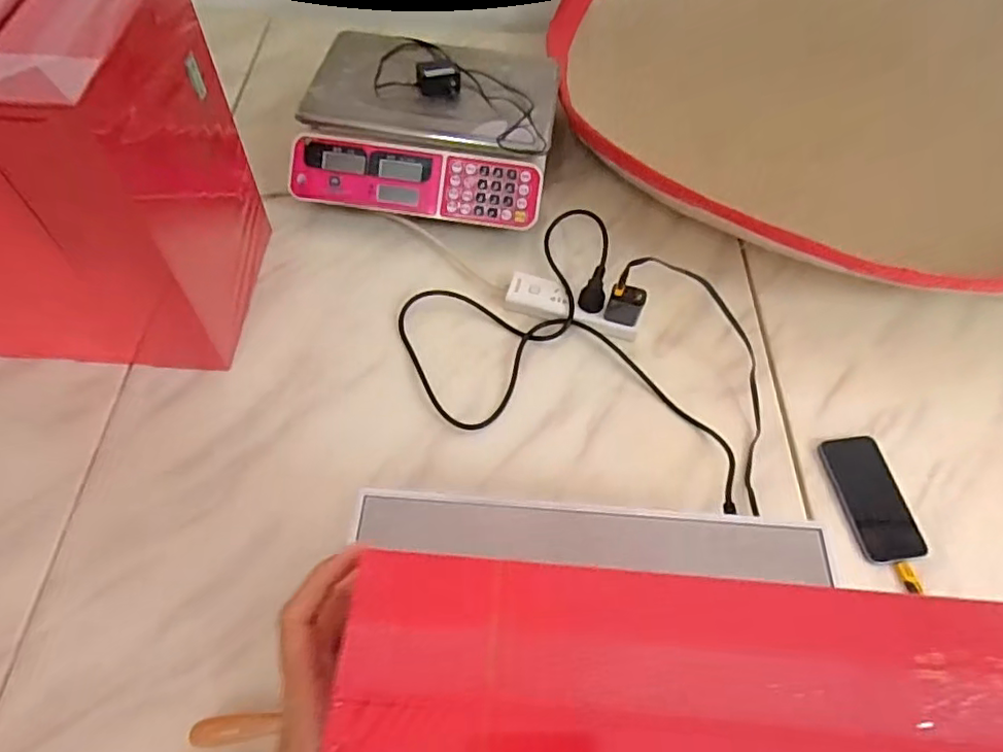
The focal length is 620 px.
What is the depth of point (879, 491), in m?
0.70
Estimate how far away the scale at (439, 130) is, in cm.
92.1
